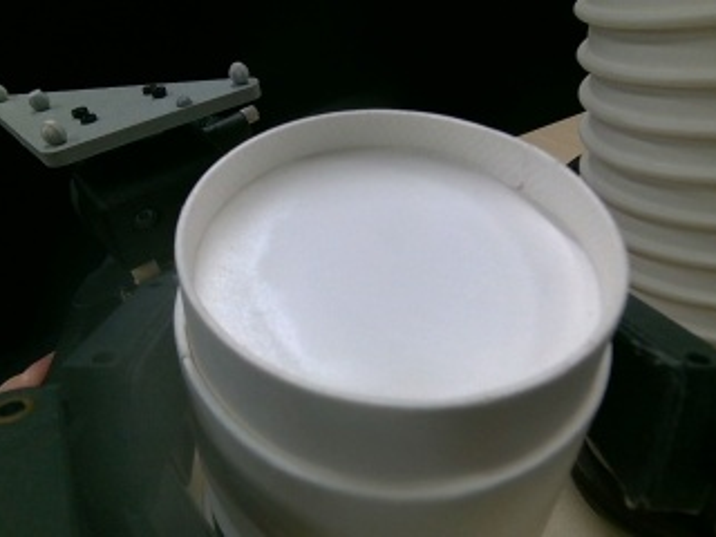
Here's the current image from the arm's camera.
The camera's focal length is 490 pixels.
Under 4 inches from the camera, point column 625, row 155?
No
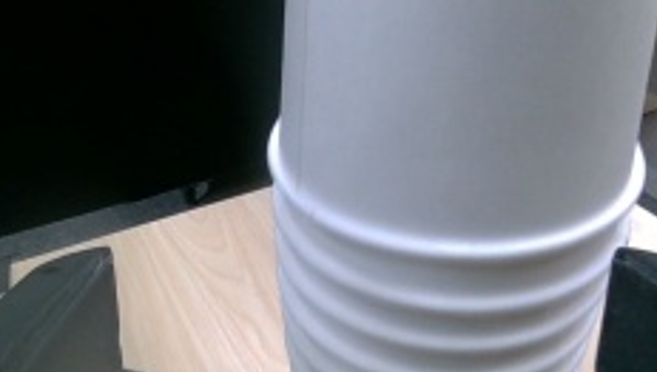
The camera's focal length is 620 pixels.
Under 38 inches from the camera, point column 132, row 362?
Yes
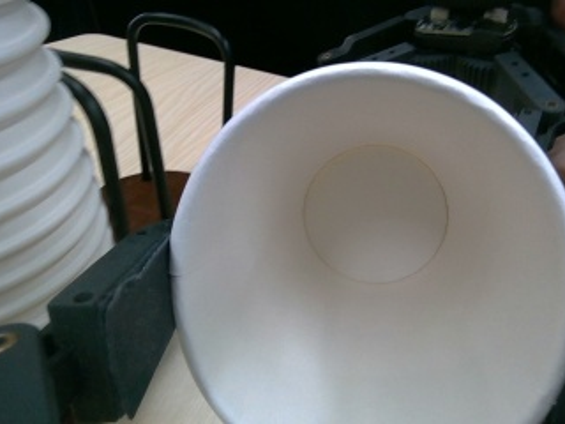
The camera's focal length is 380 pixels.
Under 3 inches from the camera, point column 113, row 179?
No
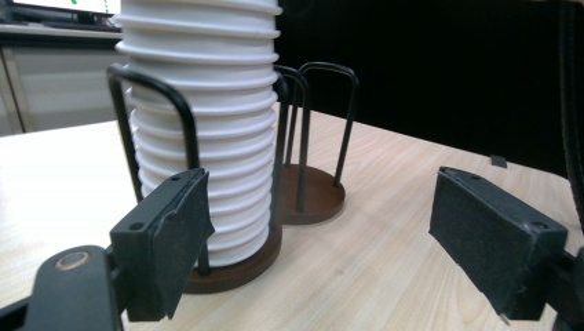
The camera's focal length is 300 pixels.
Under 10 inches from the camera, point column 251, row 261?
Yes
